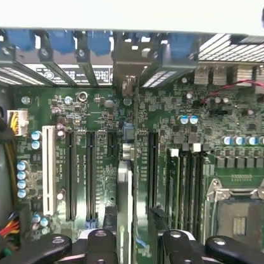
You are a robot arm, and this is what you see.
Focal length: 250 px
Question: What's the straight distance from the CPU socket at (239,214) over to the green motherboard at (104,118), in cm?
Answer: 17.3 cm.

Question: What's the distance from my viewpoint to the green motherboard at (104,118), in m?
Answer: 0.248 m.

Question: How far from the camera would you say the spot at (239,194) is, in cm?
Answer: 26.2 cm.

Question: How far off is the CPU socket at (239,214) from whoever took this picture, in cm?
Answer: 26.3 cm.

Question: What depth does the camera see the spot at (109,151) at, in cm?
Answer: 24.8 cm.

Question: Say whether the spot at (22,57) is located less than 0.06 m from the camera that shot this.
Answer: No.

